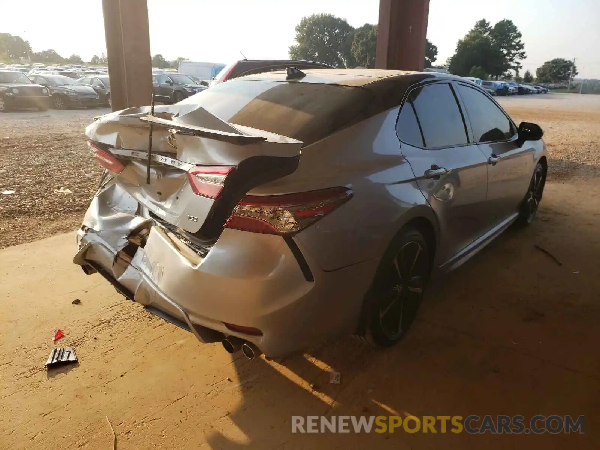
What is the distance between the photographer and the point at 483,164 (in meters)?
3.45

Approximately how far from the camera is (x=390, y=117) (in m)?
2.64

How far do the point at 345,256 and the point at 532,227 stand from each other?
3.88 m

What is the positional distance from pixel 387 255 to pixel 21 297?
9.05 ft

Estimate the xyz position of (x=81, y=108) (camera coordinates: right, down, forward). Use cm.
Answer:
(-948, -503, 1953)

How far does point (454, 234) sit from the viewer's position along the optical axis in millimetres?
3199

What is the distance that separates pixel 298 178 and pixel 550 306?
98.8 inches

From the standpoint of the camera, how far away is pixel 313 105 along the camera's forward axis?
8.47ft

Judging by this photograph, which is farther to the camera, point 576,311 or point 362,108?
point 576,311

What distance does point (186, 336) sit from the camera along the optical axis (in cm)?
299

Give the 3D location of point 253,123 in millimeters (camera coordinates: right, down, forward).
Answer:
(-264, -579, 2572)

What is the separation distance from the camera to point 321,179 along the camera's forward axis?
6.95 ft

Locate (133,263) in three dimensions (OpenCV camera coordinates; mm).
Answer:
(-899, 208, 2436)

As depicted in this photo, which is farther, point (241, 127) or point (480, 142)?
point (480, 142)

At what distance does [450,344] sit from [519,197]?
7.41 ft

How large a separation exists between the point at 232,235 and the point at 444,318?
1.92 meters

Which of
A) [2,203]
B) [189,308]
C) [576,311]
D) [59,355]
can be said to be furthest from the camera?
[2,203]

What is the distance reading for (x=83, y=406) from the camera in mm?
2365

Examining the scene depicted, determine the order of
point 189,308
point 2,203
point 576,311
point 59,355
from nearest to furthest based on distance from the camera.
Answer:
point 189,308 < point 59,355 < point 576,311 < point 2,203

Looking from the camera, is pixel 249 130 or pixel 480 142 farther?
pixel 480 142

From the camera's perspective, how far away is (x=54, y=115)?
16.6 meters

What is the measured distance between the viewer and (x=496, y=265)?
13.7 ft

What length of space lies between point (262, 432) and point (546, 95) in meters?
55.0
